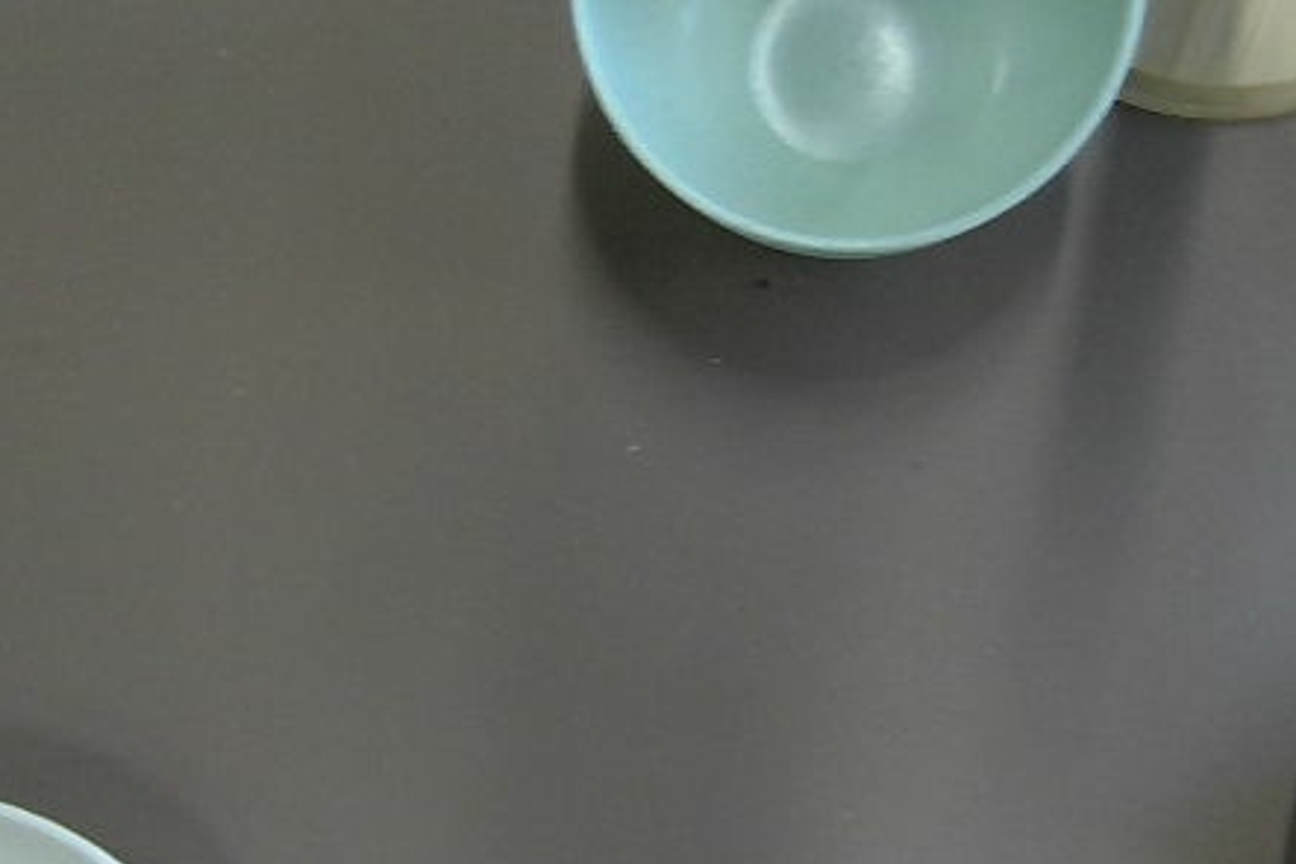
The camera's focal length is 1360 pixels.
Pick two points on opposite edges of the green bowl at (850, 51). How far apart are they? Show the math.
Physical size ~ 12.9 cm
Edges: (583, 57), (1129, 57)
Apparent size = 1129 - 583 = 546 px
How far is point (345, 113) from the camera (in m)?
0.39
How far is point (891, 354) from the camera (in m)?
0.37
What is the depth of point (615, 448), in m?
0.38
